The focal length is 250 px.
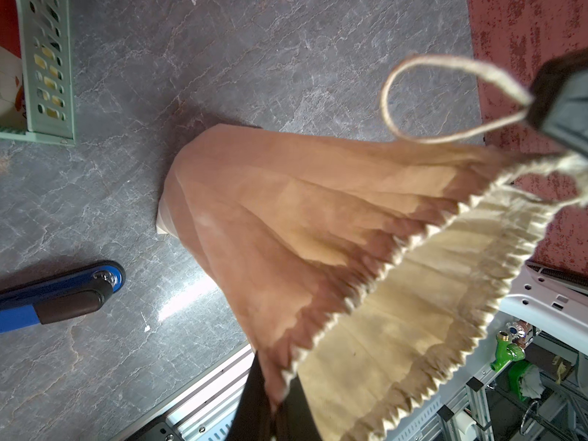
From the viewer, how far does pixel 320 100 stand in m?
0.379

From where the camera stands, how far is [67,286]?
26.5cm

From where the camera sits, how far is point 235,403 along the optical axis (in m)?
0.419

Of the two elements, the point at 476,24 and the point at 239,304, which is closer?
the point at 239,304

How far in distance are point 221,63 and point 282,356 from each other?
342 millimetres

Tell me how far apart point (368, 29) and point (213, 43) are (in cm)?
24.1

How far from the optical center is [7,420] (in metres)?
0.283

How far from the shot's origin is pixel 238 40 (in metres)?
0.314

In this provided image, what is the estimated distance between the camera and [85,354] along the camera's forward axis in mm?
307

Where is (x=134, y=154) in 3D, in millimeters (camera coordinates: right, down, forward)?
(-196, -76, 288)

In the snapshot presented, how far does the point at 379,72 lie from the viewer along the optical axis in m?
0.414

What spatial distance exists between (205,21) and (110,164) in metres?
0.201

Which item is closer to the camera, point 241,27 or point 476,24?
point 241,27

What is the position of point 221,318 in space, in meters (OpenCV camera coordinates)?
(-0.115, 0.143, 0.380)

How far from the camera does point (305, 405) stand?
6.8 centimetres

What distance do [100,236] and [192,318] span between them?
0.540 feet

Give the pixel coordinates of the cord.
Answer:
(383, 95)

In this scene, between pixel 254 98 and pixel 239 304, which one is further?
pixel 254 98
